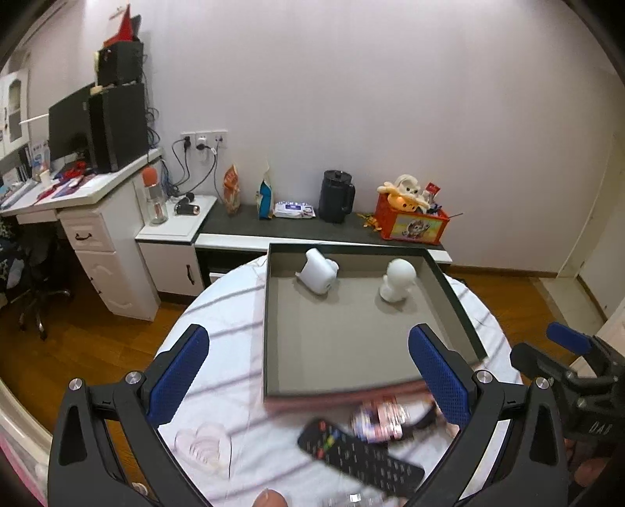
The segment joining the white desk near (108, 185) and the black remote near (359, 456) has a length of 102.4 cm.
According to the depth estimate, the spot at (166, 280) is 104.1 cm from the camera.
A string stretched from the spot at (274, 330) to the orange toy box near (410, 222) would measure 91.5 cm.
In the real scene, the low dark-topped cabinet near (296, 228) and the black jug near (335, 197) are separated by 22.5 cm, point to point.
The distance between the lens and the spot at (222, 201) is 119.2 cm.
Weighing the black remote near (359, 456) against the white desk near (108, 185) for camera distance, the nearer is the black remote.
